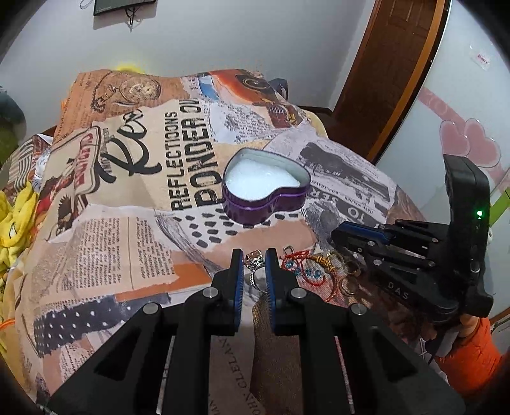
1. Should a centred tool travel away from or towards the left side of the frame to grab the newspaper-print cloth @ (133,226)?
Towards.
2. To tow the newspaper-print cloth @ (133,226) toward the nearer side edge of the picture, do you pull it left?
Yes.
